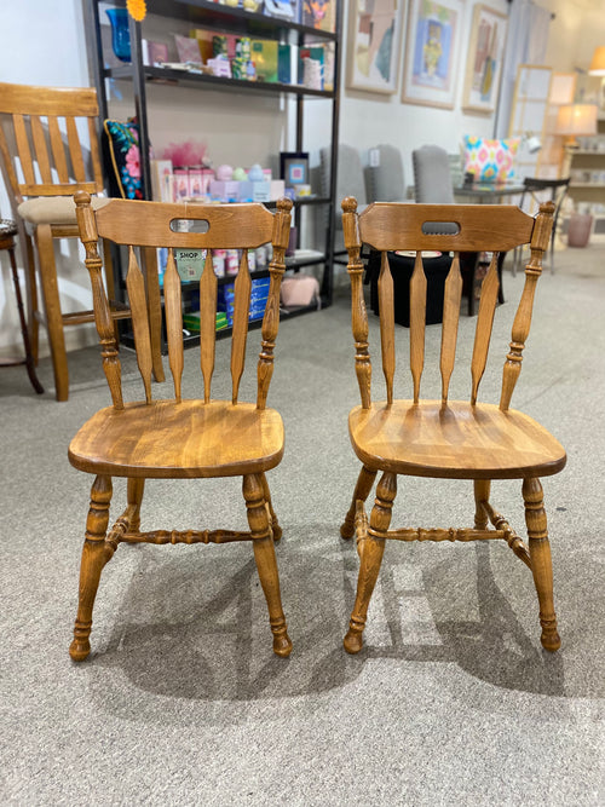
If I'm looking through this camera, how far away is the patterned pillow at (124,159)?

~4.19 meters

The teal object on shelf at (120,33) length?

~0.25 meters

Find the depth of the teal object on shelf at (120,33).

~4.14 meters

